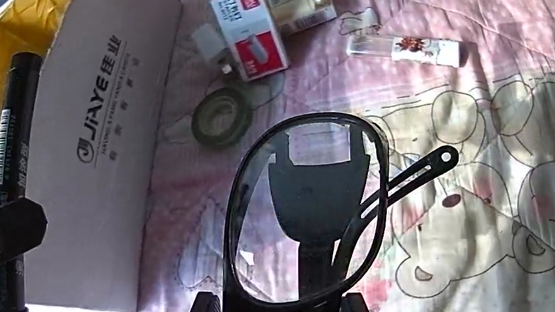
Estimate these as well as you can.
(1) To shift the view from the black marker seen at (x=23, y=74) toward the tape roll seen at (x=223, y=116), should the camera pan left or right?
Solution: Right.
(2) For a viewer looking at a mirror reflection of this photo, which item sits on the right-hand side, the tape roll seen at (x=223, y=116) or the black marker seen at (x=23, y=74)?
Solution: The black marker.
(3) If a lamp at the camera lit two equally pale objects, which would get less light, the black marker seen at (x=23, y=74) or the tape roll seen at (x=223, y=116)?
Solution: The tape roll.
